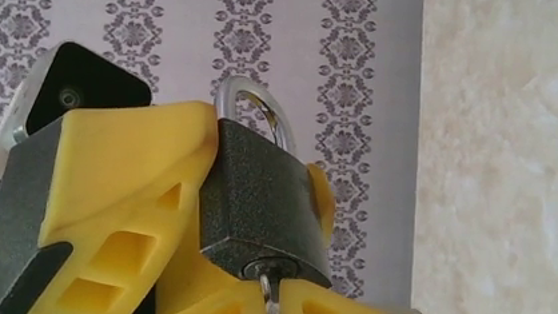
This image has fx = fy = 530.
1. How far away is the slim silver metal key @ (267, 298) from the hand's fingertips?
0.5 in
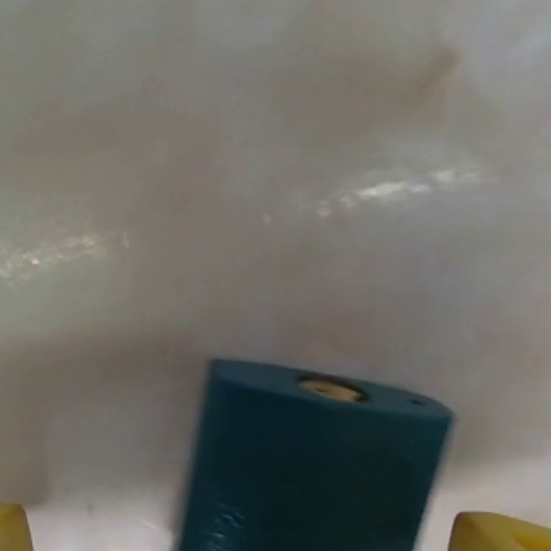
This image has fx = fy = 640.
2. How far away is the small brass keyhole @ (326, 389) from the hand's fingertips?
1.0 in
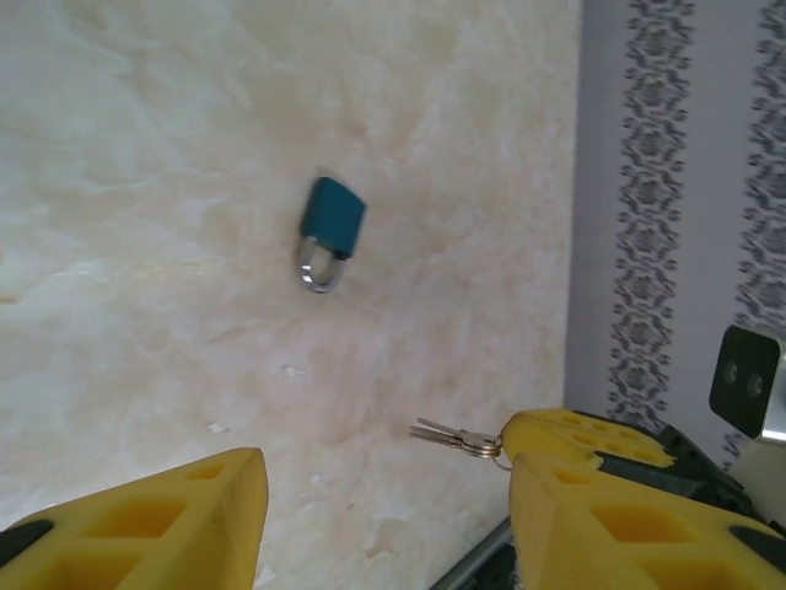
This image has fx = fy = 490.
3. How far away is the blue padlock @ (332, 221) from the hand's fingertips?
7.8 in
